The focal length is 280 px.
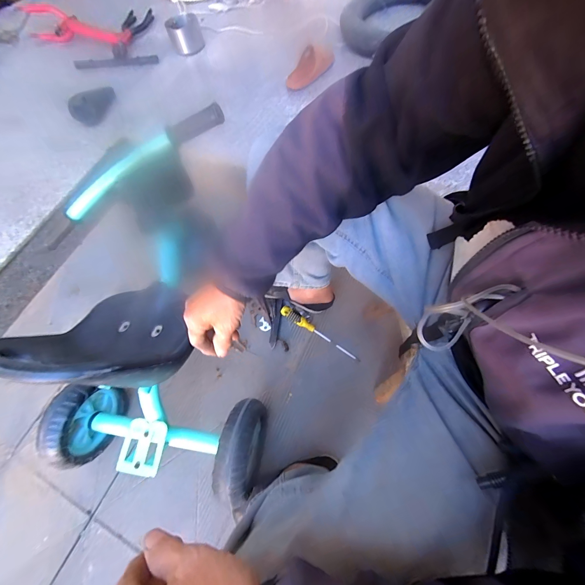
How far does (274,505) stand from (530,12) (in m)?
0.408

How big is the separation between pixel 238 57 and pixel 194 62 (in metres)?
0.187

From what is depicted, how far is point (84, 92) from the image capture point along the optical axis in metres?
1.078

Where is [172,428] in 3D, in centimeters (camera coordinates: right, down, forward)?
(-25.6, 29.0, 60.8)

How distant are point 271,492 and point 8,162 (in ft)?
4.520

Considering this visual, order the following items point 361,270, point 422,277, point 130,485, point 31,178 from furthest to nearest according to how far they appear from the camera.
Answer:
point 31,178
point 130,485
point 361,270
point 422,277

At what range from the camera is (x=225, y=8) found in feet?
4.297

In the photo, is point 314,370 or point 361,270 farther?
point 314,370

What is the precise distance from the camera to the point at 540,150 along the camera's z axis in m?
0.157

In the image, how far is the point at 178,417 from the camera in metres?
0.739

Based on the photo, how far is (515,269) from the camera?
0.156 metres

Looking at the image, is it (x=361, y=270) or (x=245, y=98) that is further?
(x=245, y=98)

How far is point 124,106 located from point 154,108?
0.110m

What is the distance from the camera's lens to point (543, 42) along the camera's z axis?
0.129 metres

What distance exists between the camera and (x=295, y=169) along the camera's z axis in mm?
314

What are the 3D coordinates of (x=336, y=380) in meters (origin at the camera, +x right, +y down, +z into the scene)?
(0.114, 0.227, 0.739)

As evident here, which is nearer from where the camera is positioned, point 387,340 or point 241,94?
point 387,340

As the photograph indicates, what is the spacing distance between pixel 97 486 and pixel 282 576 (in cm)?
75.9

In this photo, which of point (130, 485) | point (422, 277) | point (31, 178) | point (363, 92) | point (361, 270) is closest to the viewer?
point (363, 92)

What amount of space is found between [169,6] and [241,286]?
5.675ft

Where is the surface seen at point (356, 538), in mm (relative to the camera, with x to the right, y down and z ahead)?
(54, 208, 241)

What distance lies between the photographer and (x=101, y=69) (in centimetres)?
118.2

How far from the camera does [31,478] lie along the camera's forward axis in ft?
2.319
